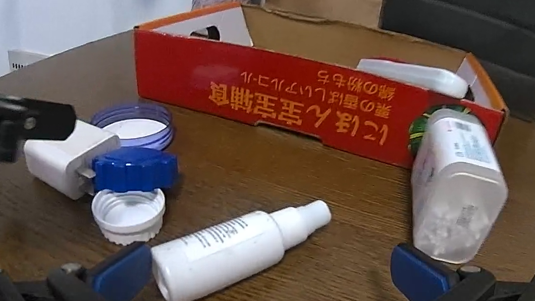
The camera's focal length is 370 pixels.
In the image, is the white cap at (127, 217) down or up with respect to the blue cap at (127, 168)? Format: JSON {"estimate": "down"}
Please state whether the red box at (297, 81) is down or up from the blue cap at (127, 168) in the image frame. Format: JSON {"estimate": "up"}
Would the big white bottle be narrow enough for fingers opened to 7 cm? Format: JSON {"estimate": true}
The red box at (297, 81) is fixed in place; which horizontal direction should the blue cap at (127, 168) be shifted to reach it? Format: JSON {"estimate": "right"}
